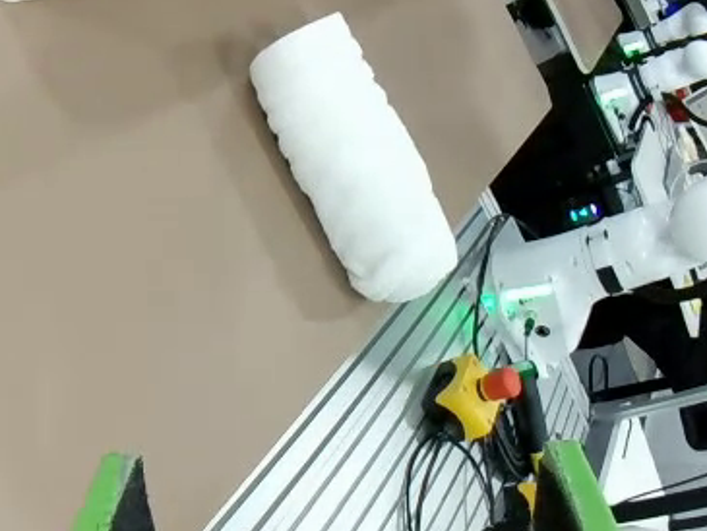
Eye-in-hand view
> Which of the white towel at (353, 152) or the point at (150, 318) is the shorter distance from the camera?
point at (150, 318)
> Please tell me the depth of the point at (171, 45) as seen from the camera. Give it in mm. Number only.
455
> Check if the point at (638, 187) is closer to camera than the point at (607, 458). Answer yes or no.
No.
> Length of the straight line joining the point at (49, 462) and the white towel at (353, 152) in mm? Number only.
287
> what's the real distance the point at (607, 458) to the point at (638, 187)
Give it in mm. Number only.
1169
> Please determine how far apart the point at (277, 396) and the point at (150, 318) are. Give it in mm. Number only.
104
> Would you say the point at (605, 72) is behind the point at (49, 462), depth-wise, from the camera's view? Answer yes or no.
Yes.
